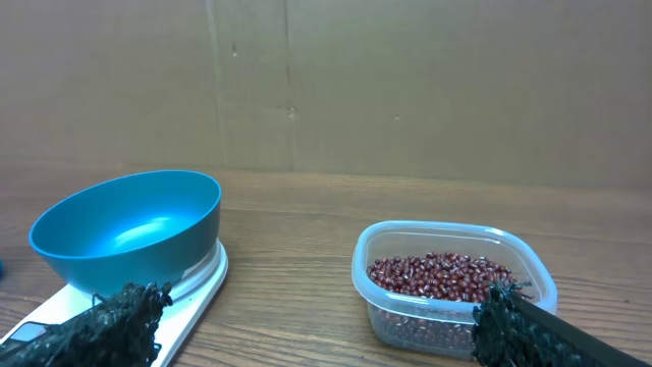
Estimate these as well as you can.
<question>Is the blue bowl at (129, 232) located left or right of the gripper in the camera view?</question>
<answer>Left</answer>
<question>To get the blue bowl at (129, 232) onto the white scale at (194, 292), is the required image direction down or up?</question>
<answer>Down</answer>
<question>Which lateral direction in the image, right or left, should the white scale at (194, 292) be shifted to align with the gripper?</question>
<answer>Right</answer>
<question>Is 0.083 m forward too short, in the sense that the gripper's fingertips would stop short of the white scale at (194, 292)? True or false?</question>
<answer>True</answer>
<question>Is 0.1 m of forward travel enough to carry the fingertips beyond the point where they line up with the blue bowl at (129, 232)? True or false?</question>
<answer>False</answer>
